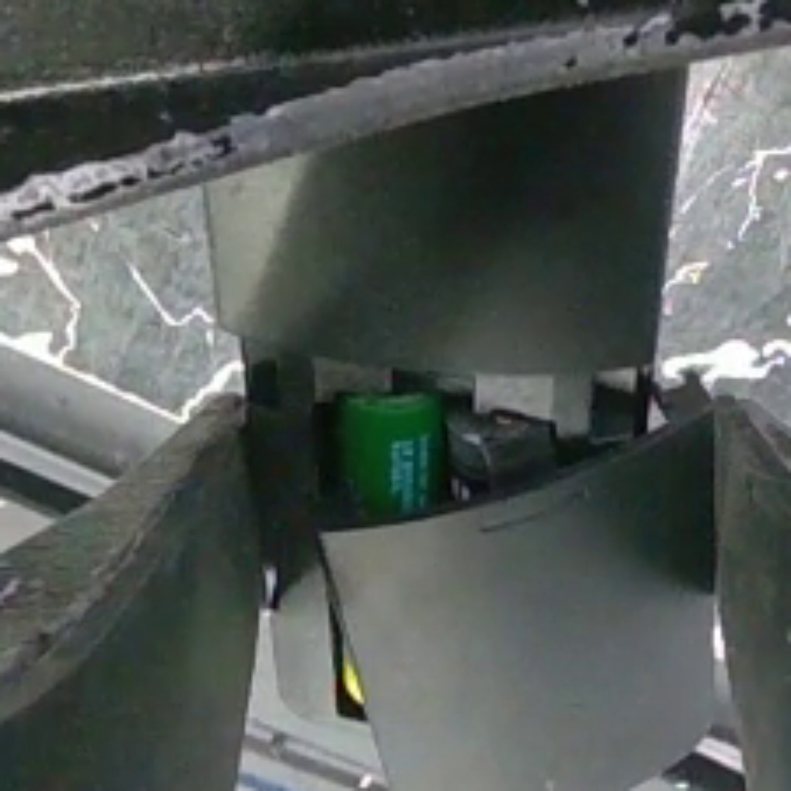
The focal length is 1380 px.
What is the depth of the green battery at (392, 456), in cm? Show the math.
Actual size ~ 1.2 cm
Opposite edges: (388, 392), (396, 518)
Size in the image = sqrt((396 - 388)**2 + (518 - 392)**2) = 126 px
Distance from the camera = focal length * actual size / size in the image = 1380 * 1.2 / 126 = 13.1 cm
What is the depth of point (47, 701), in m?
0.075
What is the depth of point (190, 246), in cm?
30.7
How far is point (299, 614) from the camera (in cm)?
13.6
